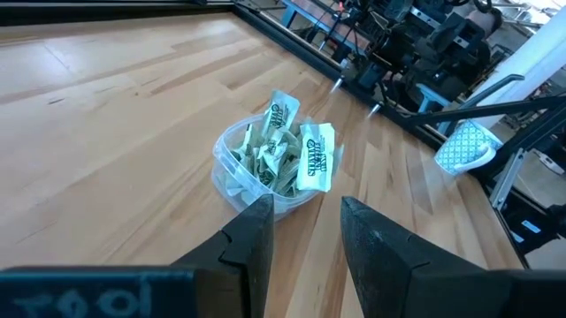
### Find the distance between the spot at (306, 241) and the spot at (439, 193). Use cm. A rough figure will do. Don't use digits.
Thirty-five centimetres

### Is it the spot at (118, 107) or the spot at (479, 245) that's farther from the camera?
The spot at (479, 245)

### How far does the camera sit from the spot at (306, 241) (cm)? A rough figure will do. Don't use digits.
Twenty-seven centimetres

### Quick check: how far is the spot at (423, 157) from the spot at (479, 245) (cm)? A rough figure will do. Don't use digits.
Twenty-two centimetres

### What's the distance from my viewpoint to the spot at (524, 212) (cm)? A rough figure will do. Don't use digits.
Sixty-nine centimetres

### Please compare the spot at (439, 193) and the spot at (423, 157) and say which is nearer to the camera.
The spot at (439, 193)

